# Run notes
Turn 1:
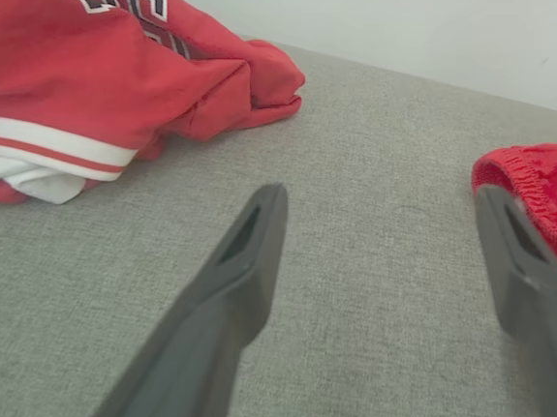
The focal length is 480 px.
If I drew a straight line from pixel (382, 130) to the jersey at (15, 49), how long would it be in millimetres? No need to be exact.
Around 223 millimetres.
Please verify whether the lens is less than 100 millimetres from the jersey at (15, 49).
Nope.
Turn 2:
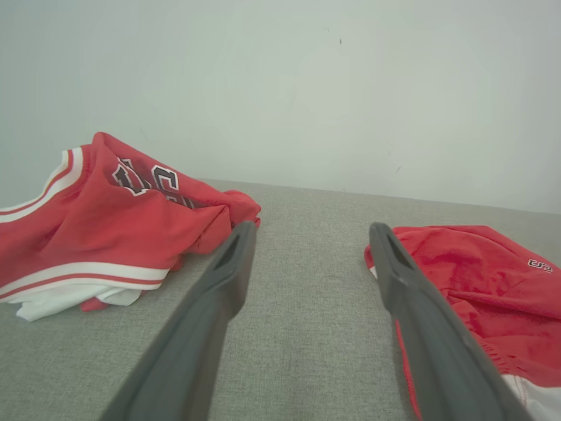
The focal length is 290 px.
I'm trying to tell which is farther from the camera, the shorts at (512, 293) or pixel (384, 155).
Pixel (384, 155).
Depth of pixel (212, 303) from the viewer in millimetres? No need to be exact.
Around 76 millimetres.
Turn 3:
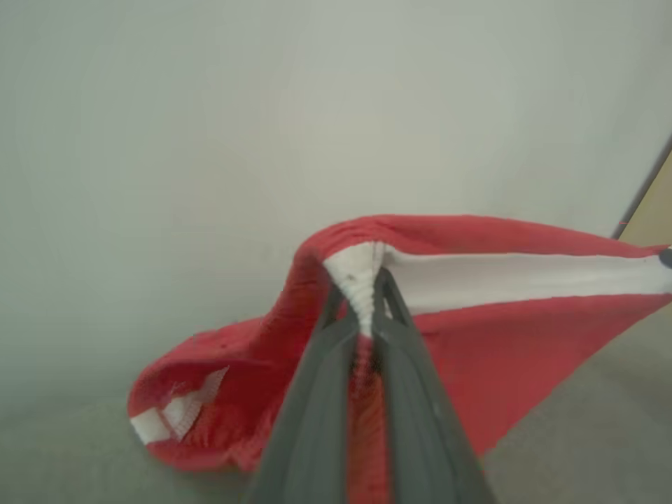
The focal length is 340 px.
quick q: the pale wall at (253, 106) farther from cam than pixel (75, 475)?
Yep.
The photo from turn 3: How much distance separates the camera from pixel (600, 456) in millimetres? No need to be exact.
Around 221 millimetres.
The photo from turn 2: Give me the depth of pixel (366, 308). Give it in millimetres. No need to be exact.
Around 251 millimetres.
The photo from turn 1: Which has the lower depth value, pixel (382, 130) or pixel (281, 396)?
Pixel (281, 396).
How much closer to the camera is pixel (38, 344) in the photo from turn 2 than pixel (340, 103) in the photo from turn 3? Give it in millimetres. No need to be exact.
134 millimetres.
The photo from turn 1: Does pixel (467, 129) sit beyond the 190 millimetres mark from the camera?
Yep.
